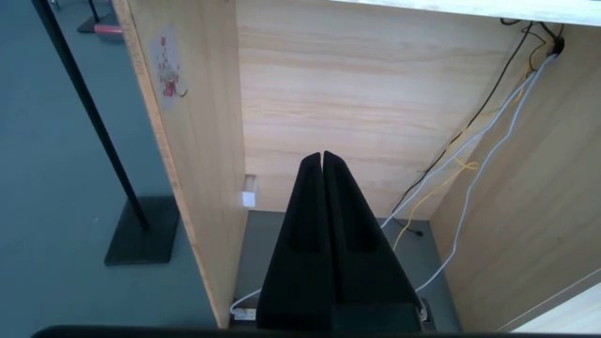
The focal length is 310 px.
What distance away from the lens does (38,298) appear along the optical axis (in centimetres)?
98.5

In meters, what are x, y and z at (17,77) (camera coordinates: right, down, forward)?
(-1.419, -0.501, 1.590)

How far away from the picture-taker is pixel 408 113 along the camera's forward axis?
3.008 feet

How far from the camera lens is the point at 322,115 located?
927 millimetres

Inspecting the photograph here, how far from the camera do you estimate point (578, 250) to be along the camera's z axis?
0.664m

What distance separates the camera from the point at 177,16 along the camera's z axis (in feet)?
1.263

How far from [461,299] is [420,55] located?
2.510ft

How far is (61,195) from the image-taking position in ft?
3.927

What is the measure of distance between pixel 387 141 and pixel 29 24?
220.0cm

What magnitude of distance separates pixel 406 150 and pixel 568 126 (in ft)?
1.339

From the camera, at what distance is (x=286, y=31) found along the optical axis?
75.1 centimetres

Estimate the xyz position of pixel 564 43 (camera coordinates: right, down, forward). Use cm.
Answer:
(58.9, -30.2, 72.3)

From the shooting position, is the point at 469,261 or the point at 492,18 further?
the point at 469,261

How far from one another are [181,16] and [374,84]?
56.6 centimetres

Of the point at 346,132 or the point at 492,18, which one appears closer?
the point at 492,18

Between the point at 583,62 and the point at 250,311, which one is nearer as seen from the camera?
the point at 583,62

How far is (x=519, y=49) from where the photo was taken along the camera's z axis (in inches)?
30.28

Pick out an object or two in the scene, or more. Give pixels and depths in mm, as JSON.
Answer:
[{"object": "side panel", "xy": [188, 169], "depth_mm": 477}]
